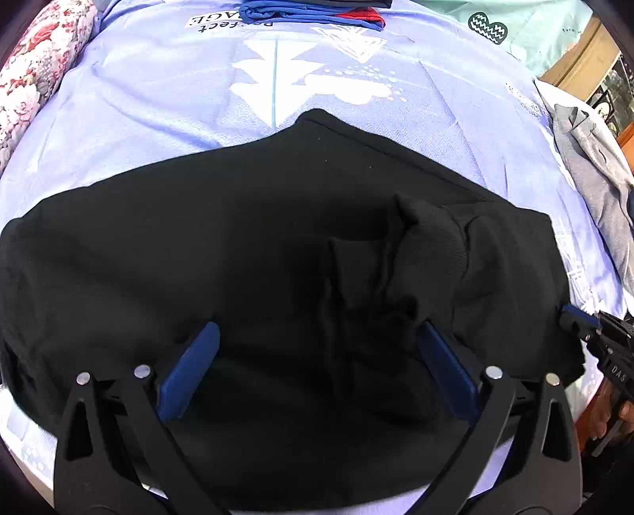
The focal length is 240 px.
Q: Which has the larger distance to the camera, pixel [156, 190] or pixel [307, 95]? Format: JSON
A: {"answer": "pixel [307, 95]"}
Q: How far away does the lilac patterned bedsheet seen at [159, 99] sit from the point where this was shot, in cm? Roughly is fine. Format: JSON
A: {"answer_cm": 16}
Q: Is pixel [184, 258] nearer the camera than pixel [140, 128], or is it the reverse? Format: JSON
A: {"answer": "pixel [184, 258]"}
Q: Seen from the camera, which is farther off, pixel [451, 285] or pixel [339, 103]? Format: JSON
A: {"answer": "pixel [339, 103]"}
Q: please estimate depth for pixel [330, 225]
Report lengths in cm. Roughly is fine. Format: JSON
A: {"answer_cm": 13}
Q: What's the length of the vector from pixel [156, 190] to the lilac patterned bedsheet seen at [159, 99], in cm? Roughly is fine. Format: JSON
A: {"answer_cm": 13}
